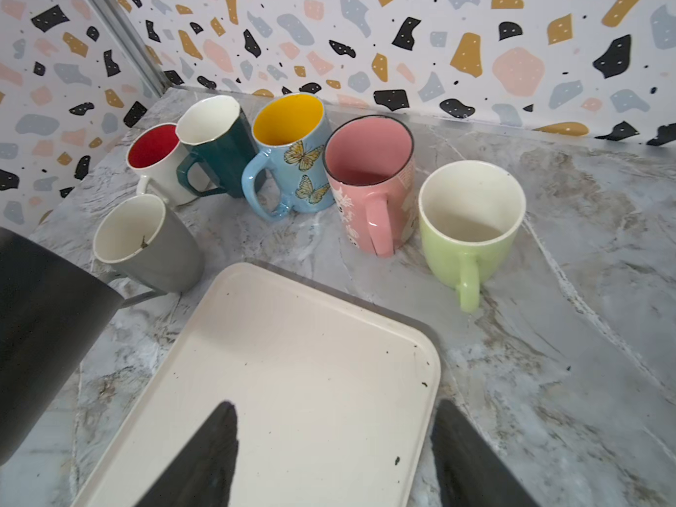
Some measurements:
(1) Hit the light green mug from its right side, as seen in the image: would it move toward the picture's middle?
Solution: Yes
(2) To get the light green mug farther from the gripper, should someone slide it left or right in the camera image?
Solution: Right
